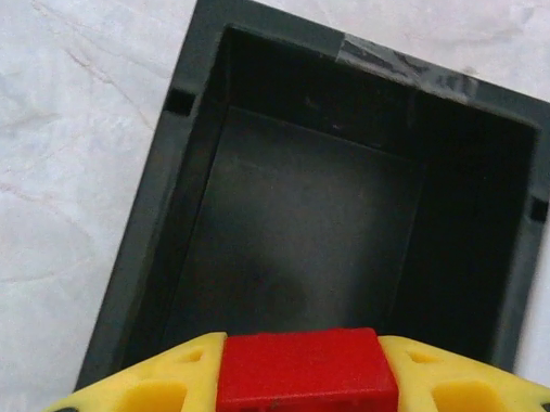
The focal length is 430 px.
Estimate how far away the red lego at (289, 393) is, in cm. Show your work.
Physical span ~ 2.8 cm
Endpoints: (217, 393), (397, 393)
Apparent span = 397 - 217 = 180 px
Distance = focal length * physical span / apparent span = 430 * 2.8 / 180 = 6.7 cm
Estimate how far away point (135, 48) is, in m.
0.191
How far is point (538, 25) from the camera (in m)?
0.225
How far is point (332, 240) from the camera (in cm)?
19.8
